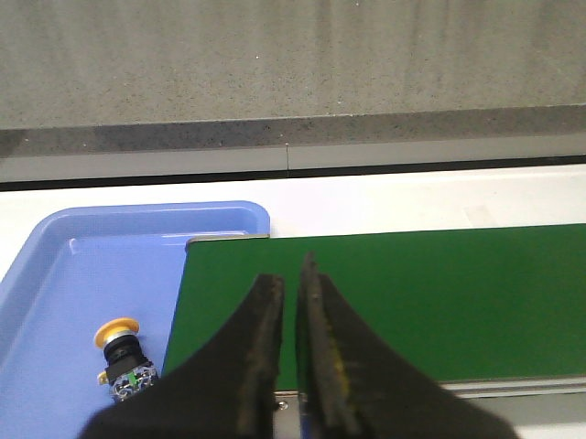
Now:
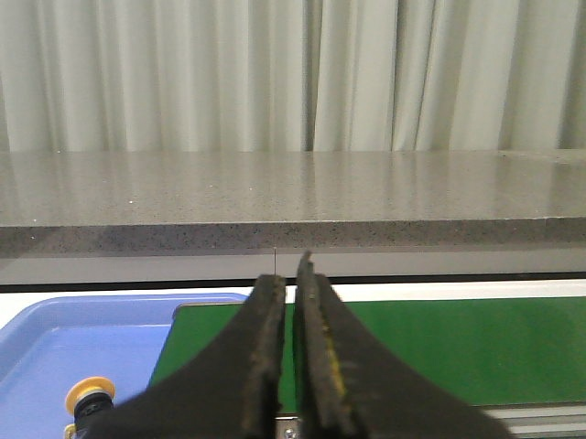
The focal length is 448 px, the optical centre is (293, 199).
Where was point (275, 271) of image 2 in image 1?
[288, 166]
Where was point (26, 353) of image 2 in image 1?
[48, 271]
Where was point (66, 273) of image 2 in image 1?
[71, 171]
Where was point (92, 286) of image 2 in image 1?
[101, 182]
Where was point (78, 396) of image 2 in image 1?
[105, 338]
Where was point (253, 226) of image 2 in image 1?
[262, 122]
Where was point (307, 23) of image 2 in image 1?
out of view
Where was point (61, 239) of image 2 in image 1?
[58, 140]
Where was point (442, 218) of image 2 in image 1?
[475, 105]
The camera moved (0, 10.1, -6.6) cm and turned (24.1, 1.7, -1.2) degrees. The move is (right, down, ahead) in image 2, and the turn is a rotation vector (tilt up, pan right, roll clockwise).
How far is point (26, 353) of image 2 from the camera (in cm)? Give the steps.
Same point in image 1: (48, 271)
Lens distortion: small
Without the rotation = (48, 271) rotated by (-24.1, -1.7, 1.2) degrees = (-20, 489)
Parallax in y = 489 - 353 = 136 px
Pixels from centre = 489 - 199 = 290 px
Depth = (focal length * move down - pixels from centre * move ahead) / parallax = (448 * 10.1 - 290 * (-6.6)) / 136 = (4524.8 - (-1914)) / 136 = 6438.8 / 136 = 47.3 cm
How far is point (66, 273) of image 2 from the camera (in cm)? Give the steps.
Same point in image 1: (71, 171)
Lens distortion: small
Without the rotation = (71, 171) rotated by (-24.1, -1.7, 1.2) degrees = (38, 362)
Parallax in y = 362 - 273 = 89 px
Pixels from centre = 362 - 199 = 163 px
Depth = (focal length * move down - pixels from centre * move ahead) / parallax = (448 * 10.1 - 163 * (-6.6)) / 89 = (4524.8 - (-1075.8)) / 89 = 5600.6 / 89 = 62.9 cm
